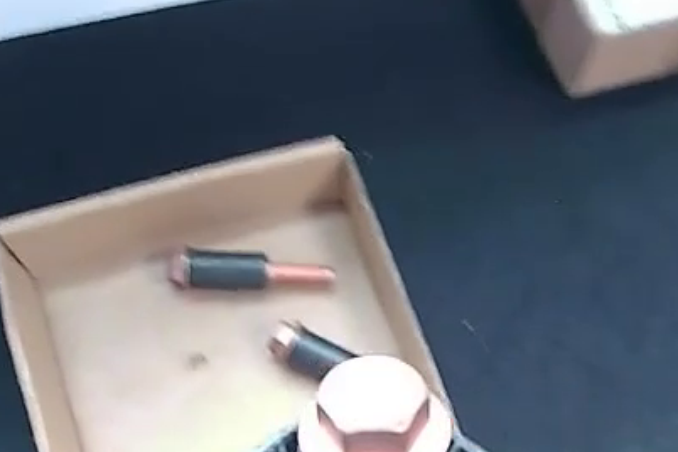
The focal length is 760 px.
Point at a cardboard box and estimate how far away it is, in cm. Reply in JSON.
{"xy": [152, 383], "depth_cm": 35.9}
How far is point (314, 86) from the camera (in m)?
0.43
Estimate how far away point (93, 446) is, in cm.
34.5
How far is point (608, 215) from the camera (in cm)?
42.5
